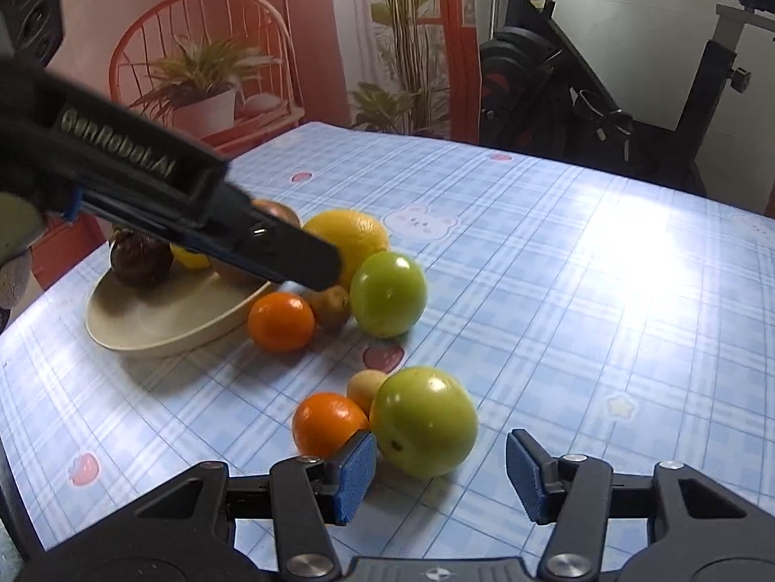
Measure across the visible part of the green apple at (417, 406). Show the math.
Real span ~ 4.8 cm
Endpoints: (401, 370), (447, 472)
Apparent span = sqrt((447 - 401)**2 + (472 - 370)**2) = 112 px
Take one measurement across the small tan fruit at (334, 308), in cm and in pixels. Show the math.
Real span ~ 2.3 cm
Endpoints: (313, 312), (349, 306)
Apparent span = sqrt((349 - 313)**2 + (312 - 306)**2) = 36 px
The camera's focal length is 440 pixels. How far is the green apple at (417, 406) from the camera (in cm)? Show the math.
Distance = focal length * real span / apparent span = 440 * 4.8 / 112 = 18.9 cm
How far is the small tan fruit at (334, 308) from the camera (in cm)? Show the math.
Distance = focal length * real span / apparent span = 440 * 2.3 / 36 = 28.1 cm
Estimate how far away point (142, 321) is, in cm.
29.9
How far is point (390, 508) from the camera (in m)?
0.190
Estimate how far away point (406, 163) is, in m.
0.481
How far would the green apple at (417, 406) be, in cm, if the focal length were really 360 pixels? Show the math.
Distance = focal length * real span / apparent span = 360 * 4.8 / 112 = 15.4 cm
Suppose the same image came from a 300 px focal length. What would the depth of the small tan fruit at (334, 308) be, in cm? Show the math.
Distance = focal length * real span / apparent span = 300 * 2.3 / 36 = 19.2 cm
